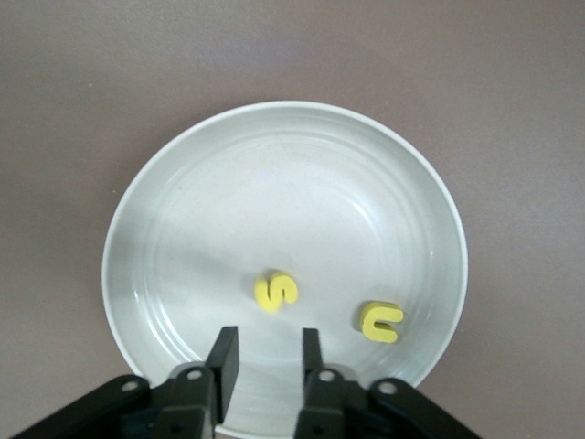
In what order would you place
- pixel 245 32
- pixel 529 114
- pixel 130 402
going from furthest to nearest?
pixel 529 114
pixel 245 32
pixel 130 402

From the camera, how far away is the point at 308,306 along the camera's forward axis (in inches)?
8.59

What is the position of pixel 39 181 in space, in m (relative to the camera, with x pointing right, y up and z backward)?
(-0.142, 0.022, -0.195)

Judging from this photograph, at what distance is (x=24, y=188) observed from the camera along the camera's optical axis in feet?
0.639

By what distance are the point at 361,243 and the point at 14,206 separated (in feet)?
0.653

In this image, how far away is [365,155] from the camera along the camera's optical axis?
7.58 inches

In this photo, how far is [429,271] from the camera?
0.209 m

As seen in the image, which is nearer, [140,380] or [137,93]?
[140,380]

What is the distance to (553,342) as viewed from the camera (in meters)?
0.243

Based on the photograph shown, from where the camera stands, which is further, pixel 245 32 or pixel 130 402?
pixel 245 32

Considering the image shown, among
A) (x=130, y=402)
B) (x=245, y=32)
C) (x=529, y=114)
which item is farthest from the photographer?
(x=529, y=114)

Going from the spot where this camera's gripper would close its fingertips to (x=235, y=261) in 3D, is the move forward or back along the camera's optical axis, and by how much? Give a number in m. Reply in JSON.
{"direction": "forward", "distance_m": 0.045}

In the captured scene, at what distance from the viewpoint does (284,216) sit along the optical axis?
0.670ft

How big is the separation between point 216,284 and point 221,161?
2.89 inches

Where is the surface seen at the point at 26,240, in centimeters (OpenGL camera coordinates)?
(-15.4, -1.1, -20.2)

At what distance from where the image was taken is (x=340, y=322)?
222 mm

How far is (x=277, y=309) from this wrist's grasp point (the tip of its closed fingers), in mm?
53

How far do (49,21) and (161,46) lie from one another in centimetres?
5.5

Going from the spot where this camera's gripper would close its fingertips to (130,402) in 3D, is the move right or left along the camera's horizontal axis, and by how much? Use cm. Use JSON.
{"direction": "left", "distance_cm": 3.8}

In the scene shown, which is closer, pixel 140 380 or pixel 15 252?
pixel 140 380

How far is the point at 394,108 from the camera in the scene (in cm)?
19.9

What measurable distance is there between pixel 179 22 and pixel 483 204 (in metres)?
0.202

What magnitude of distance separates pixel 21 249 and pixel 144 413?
0.155 m

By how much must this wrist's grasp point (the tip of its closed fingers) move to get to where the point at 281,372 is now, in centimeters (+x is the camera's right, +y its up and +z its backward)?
(0.2, -3.8, -6.4)

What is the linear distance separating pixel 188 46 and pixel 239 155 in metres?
0.062

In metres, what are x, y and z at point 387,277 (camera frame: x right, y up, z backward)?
(0.056, -0.035, -0.216)

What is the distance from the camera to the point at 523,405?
0.830ft
